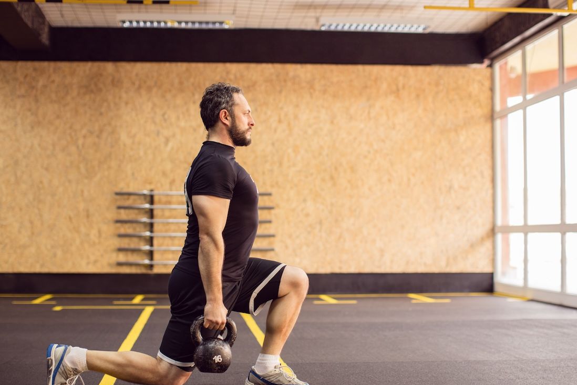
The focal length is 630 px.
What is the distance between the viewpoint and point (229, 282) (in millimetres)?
3186

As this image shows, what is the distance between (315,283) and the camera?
367 inches

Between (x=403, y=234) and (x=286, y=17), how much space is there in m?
3.64

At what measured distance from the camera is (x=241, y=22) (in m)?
9.15

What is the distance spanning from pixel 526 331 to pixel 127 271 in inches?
220

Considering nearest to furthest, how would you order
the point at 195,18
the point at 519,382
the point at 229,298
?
the point at 229,298
the point at 519,382
the point at 195,18

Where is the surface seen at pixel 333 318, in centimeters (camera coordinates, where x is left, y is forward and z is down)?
(-48, 669, 134)

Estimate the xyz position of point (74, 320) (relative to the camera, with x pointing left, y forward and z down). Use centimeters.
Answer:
(217, 634, 129)

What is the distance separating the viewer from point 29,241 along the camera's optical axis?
905 centimetres

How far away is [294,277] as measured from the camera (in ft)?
11.1

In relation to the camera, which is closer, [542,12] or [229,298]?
[229,298]

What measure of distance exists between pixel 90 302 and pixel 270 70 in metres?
4.22

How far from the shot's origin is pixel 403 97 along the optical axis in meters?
9.66

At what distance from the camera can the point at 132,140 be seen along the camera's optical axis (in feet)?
30.3

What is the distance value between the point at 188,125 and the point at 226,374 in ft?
19.1

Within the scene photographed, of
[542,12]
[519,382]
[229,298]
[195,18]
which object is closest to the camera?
[229,298]

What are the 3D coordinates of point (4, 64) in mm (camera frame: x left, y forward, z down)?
(4162, 9165, -1878)

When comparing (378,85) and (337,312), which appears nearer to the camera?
(337,312)

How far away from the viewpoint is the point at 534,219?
8742 mm

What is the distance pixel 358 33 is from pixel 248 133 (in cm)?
682

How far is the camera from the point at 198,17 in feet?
27.8

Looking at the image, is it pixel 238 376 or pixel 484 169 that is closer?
pixel 238 376

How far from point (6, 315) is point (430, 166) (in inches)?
245
